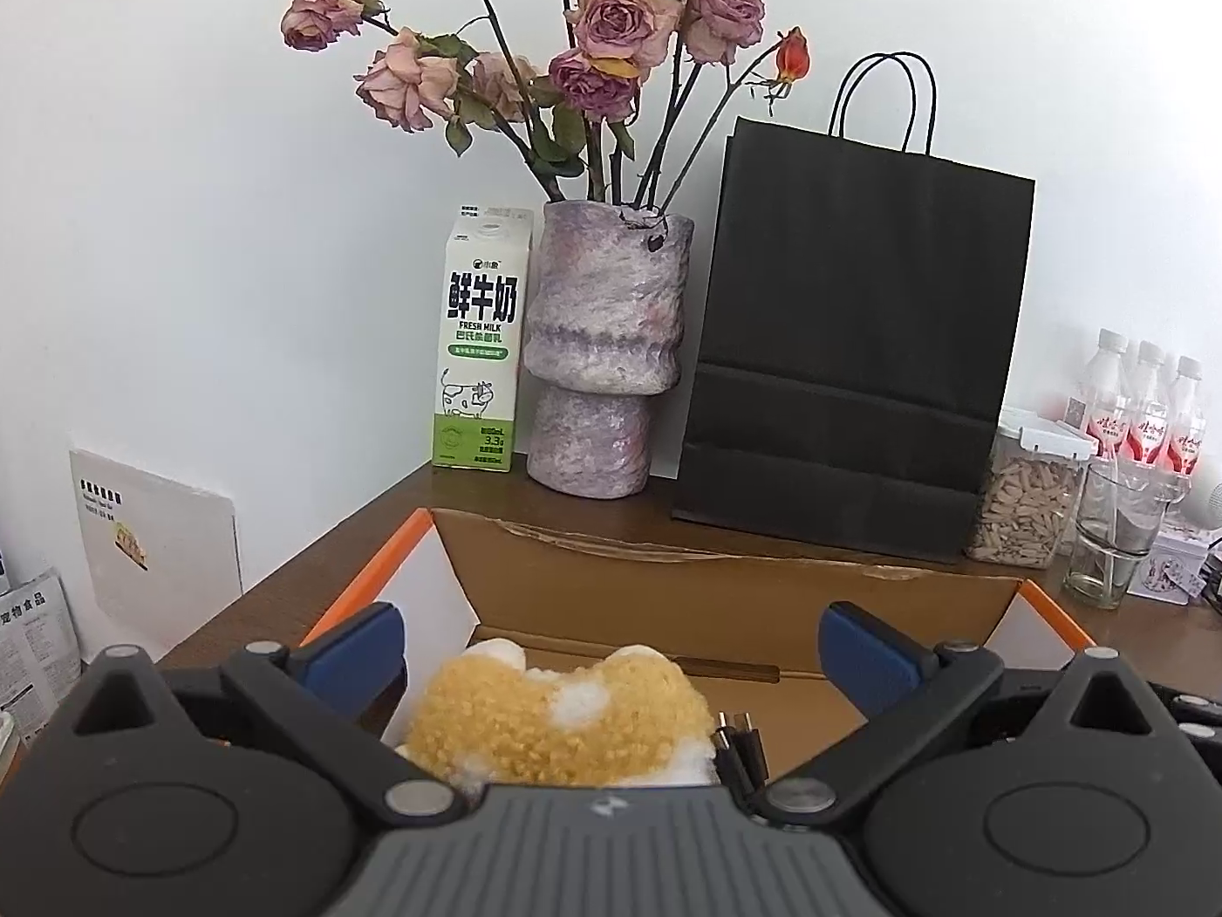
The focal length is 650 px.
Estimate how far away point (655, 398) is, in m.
0.561
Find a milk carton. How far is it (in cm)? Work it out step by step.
Location: (488, 242)
Edges: (469, 468), (492, 208)
Size in pixels = √((492 − 469)² + (468 − 208)²) = 261 px
Physical size ≈ 23.3 cm
Depth = focal length × physical size ÷ size in pixels = 650 × 23.3 ÷ 261 = 58.0 cm
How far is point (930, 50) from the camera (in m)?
0.483
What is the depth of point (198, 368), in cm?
73.1
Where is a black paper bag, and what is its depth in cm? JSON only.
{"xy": [867, 274], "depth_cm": 46.7}
